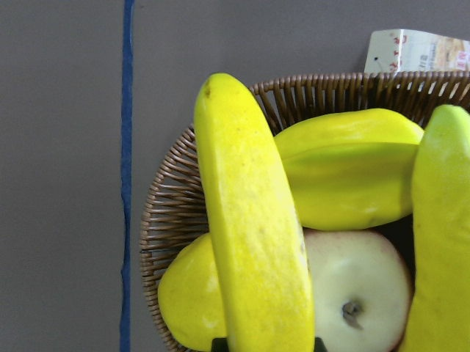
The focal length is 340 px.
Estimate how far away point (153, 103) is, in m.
0.278
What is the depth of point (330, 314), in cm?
17.4
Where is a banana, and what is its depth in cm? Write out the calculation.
Pixel: (257, 236)
Opposite edges: (208, 221), (294, 207)
Apparent size = sqrt((294 - 208)^2 + (221 - 207)^2) = 87 px
Physical size: about 2.9 cm
Distance = focal length * physical size / apparent size = 340 * 2.9 / 87 = 11.3 cm
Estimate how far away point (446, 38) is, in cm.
22.7
